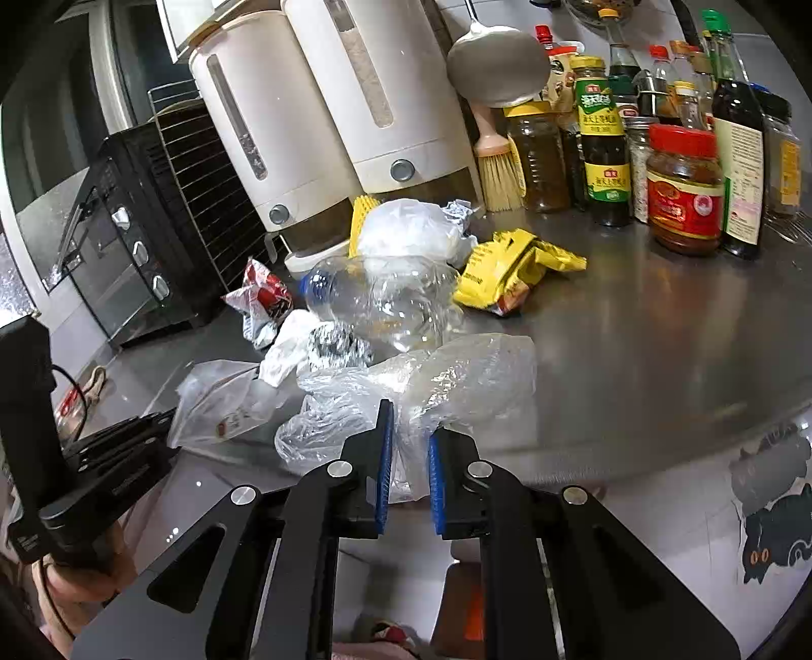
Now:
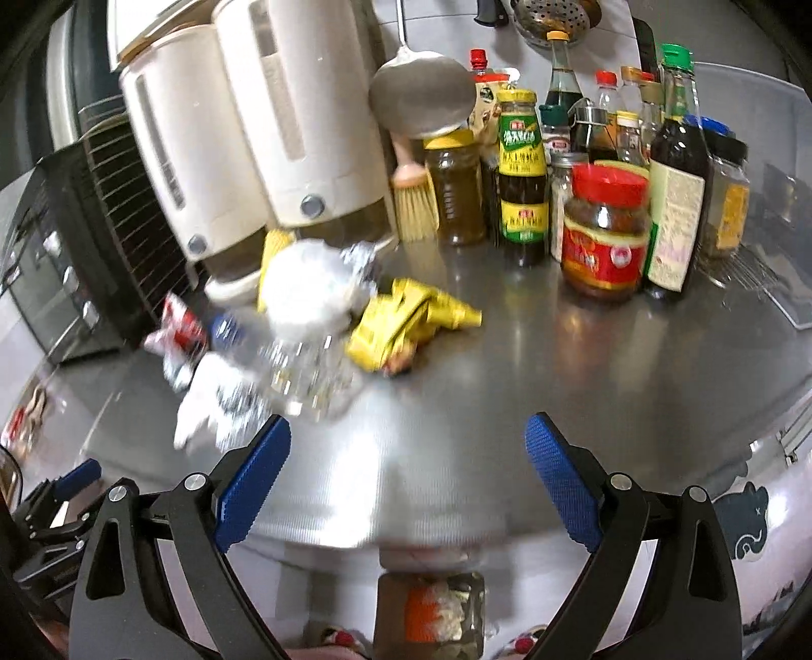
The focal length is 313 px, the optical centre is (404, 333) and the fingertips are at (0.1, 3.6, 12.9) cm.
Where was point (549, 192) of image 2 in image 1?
[628, 154]
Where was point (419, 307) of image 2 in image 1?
[528, 249]
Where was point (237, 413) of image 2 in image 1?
[336, 355]
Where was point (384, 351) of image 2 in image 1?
[497, 289]
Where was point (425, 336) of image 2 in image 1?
[533, 280]
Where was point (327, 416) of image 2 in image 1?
[439, 351]
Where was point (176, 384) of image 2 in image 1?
[258, 341]
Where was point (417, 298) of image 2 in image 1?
[526, 240]
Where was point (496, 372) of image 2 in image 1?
[604, 315]
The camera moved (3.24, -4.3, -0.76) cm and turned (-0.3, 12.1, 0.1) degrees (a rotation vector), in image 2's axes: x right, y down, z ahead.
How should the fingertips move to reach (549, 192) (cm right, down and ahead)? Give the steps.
Same point in image 1: (628, 154)
Lens distortion: too large to triangulate
Depth by eye ≈ 26.6 cm
Right of the camera ≈ 14.5 cm
Down from the camera ≈ -14.1 cm
Offset = (right, down, depth) - fingertips = (14.5, -14.1, 26.6) - (0.1, 3.6, 12.9) = (14.4, -17.7, 13.7) cm
Would closing now pinch that exact spot? no
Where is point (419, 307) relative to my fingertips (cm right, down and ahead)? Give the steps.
Same point in image 1: (528, 249)
Lens distortion: too large to triangulate
Depth by eye ≈ 23.0 cm
Right of the camera = (x - centre x) × depth / focal length = (419 - 404) × 23.0 / 313 = 1.1 cm
Down from the camera = (y - centre y) × depth / focal length = (307 - 333) × 23.0 / 313 = -1.9 cm
Offset = (right, down, depth) - fingertips = (1.1, -1.9, 23.0) - (0.1, 3.6, 12.9) = (1.0, -5.5, 10.1) cm
Would closing now pinch that exact spot? no
